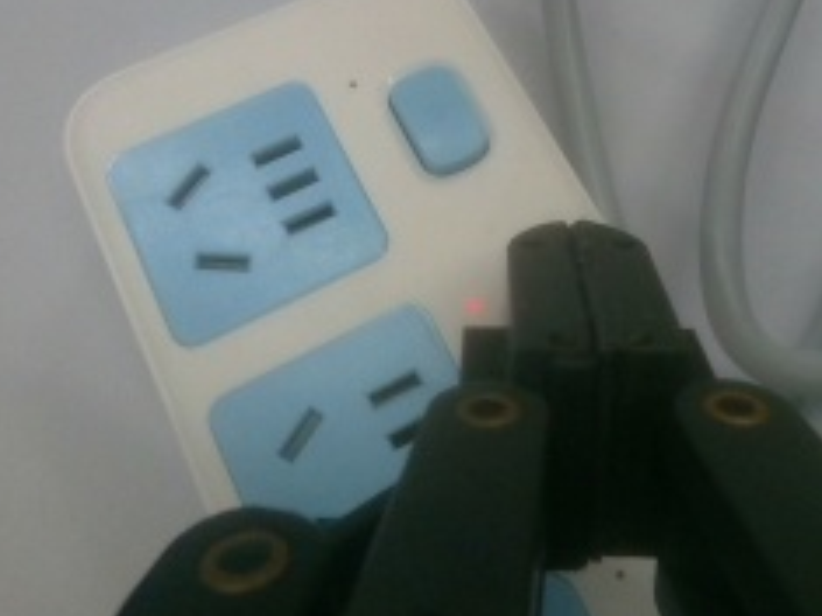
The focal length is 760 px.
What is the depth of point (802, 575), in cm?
5.1
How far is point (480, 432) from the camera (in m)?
0.068
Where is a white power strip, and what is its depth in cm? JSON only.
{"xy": [288, 250], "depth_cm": 11.6}
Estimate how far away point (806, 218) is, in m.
0.159
